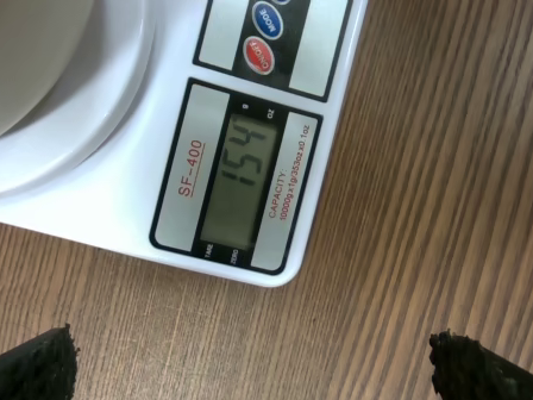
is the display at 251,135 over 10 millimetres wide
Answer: Yes
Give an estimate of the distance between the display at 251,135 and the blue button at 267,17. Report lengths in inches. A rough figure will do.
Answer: It comes to 2 inches.
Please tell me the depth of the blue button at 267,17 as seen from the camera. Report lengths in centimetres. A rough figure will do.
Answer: About 15 centimetres.
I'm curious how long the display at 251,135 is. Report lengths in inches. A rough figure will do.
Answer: Best guess, 2 inches.
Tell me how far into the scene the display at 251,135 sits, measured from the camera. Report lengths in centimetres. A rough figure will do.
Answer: I'd estimate 15 centimetres.
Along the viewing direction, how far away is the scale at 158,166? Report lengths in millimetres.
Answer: Depth: 150 millimetres.
